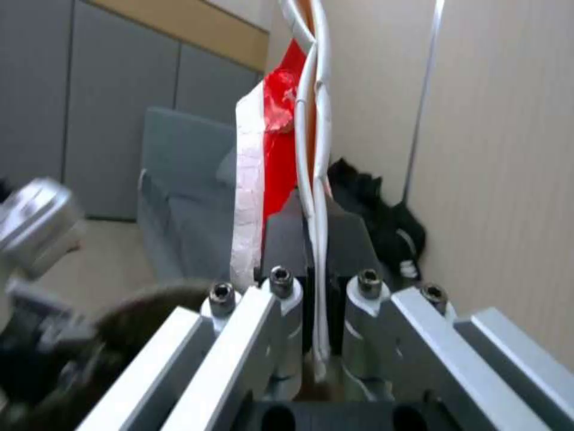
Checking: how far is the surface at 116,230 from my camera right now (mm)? Around 1498mm.
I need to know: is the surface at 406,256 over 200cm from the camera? No
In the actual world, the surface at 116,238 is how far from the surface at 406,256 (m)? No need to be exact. roughly 1.29m
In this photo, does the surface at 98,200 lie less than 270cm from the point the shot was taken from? Yes
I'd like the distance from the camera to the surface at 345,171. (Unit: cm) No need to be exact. Somewhere near 115cm.
